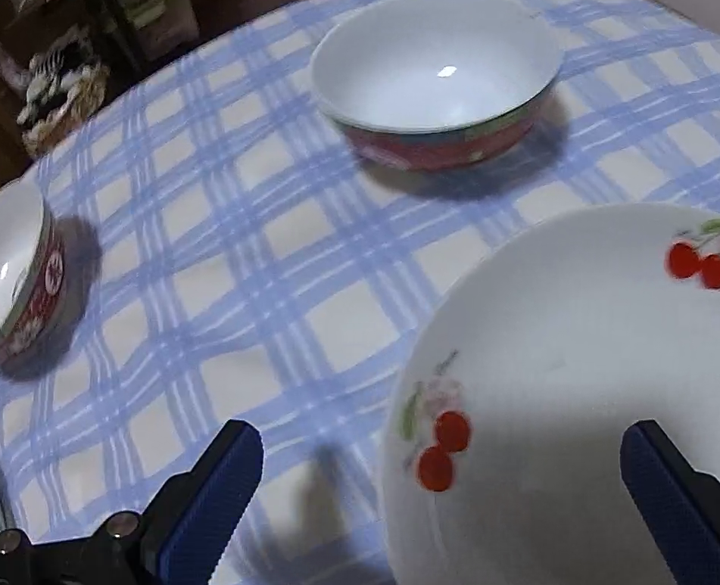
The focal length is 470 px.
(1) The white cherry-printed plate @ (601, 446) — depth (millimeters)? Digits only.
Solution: 139
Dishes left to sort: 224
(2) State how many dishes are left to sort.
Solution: There are 224 dishes left to sort.
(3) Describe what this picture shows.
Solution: Two gripper fingers reach over a table with a blue and white checked cloth, where a white plate printed with red cherries sits near two bowls with colourful patterned outsides.
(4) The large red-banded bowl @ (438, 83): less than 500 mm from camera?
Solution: yes
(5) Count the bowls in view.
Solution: Two bowls
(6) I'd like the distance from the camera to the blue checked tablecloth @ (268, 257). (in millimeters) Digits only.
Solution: 208
